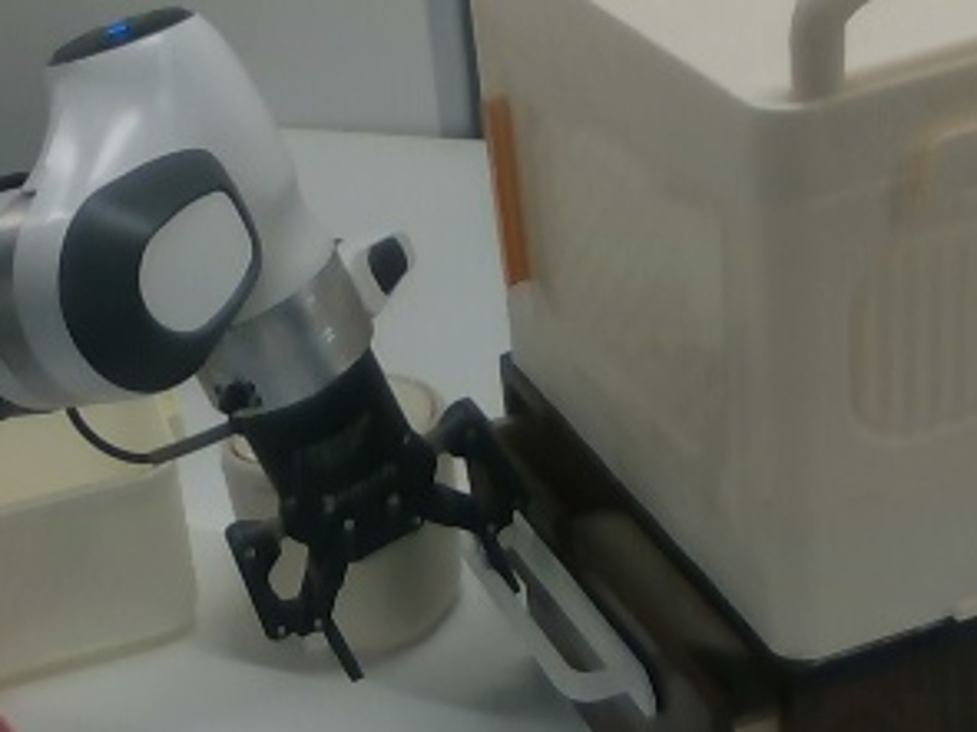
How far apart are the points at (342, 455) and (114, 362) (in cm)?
15.9
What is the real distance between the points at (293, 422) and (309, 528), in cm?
7.2
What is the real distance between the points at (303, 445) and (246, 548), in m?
0.069
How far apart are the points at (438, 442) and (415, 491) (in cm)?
2.7
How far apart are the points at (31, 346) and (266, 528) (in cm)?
20.3
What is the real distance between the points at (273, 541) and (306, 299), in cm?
14.0
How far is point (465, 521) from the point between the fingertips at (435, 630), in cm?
6.8
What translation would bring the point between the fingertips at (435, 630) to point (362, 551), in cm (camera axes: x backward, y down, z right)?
4.3, -4.1, -3.7
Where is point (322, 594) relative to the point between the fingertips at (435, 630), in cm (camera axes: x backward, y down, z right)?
4.0, -1.9, -5.7
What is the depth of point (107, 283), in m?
0.806
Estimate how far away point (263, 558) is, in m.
0.991
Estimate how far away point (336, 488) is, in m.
0.958
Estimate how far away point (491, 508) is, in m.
1.018
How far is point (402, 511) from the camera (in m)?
0.991
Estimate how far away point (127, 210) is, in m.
0.812
